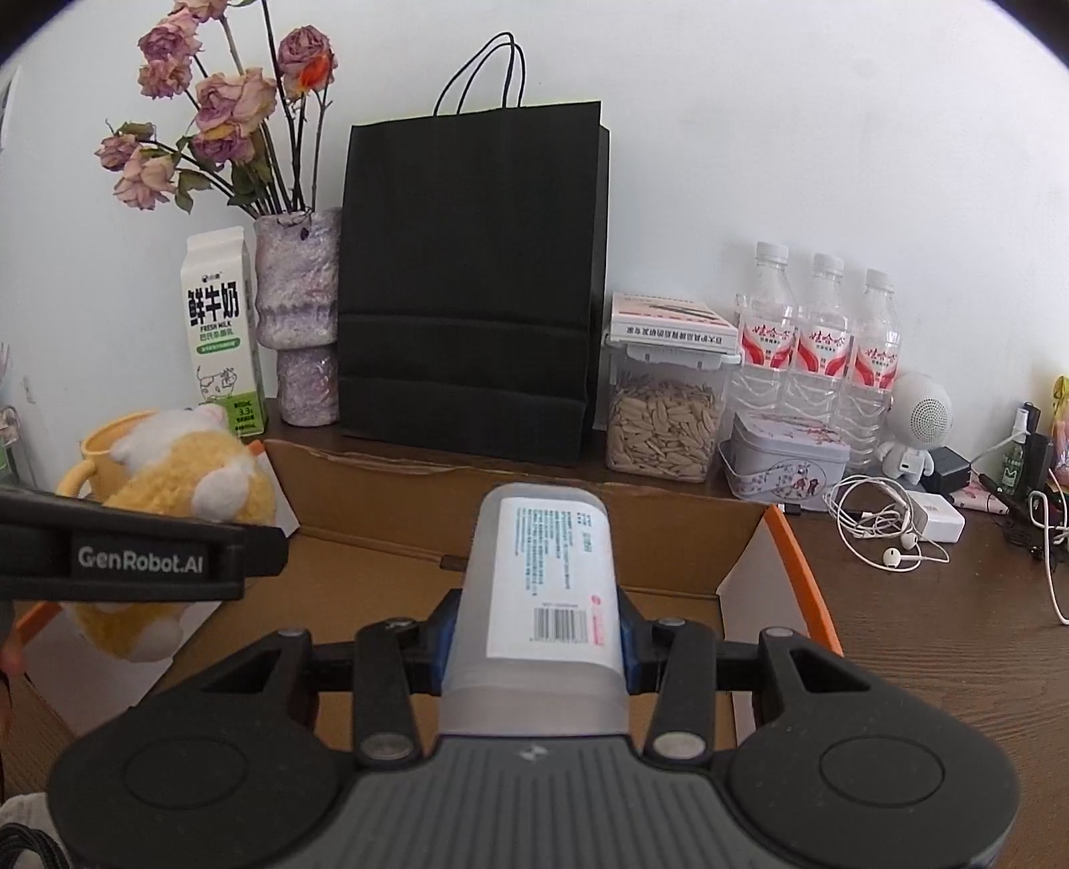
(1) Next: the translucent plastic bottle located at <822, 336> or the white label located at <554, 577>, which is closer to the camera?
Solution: the white label
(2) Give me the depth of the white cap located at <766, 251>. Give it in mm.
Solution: 406 mm
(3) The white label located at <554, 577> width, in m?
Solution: 0.028 m
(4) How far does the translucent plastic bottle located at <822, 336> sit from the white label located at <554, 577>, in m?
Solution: 0.437 m
